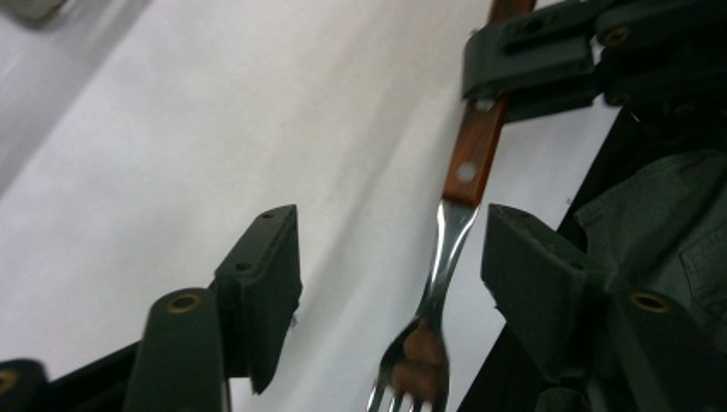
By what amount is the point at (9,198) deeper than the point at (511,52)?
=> Relative to the point at (511,52), the point at (9,198) is further back by 35 mm.
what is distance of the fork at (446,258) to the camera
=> From where the picture was taken, the fork at (446,258) is about 129 mm away.
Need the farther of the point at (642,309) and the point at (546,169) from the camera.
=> Of the point at (642,309) and the point at (546,169), the one with the larger depth is the point at (546,169).
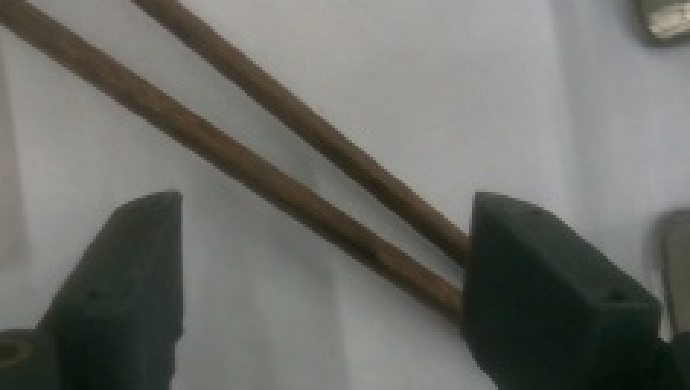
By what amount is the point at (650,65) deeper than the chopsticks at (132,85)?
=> Relative to the chopsticks at (132,85), the point at (650,65) is further back by 58 mm.
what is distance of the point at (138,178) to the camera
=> From where the picture was taken, the point at (138,178) is about 123 mm away.
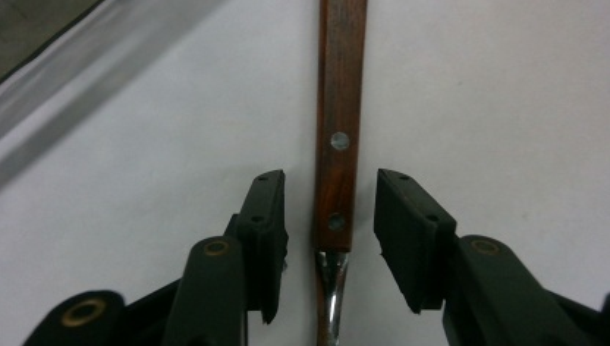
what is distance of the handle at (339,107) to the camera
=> From where the picture was taken, the handle at (339,107) is about 105 mm away.
